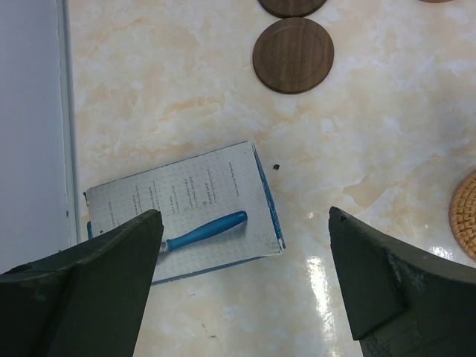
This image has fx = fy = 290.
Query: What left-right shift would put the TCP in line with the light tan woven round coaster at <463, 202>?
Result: Probably 213 mm right.
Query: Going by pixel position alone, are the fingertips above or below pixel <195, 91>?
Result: In the camera image, the fingertips are below pixel <195, 91>.
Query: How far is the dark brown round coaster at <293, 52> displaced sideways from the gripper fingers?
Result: 54 mm right, approximately.
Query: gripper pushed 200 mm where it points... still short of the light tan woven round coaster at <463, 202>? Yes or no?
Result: No
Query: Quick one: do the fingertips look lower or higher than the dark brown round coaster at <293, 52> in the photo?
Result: The fingertips are lower in the photo.
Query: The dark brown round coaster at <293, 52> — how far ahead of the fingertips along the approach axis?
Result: 235 mm ahead.
